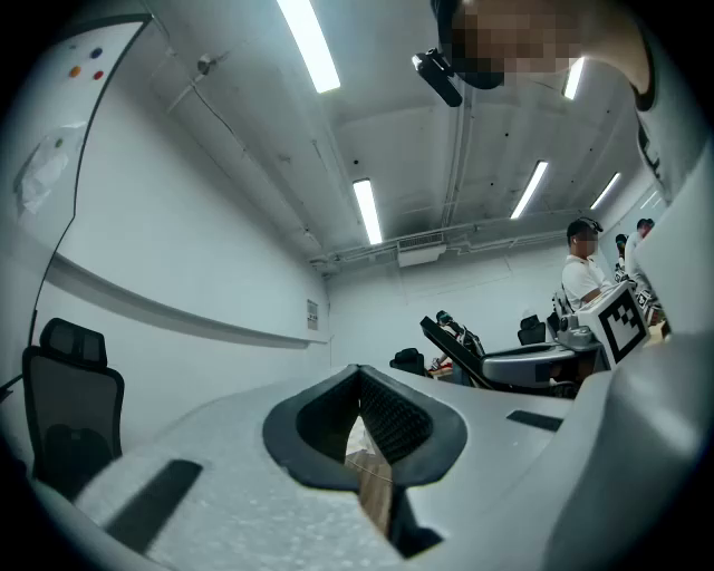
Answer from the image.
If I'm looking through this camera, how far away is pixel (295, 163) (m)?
roughly 1.791 m
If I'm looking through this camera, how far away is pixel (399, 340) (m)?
roughly 3.289 m
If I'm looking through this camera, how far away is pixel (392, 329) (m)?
roughly 3.401 m
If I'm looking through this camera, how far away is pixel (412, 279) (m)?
roughly 3.669 m
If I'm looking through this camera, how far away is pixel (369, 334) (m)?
roughly 3.468 m
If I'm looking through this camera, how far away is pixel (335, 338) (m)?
roughly 3.589 m
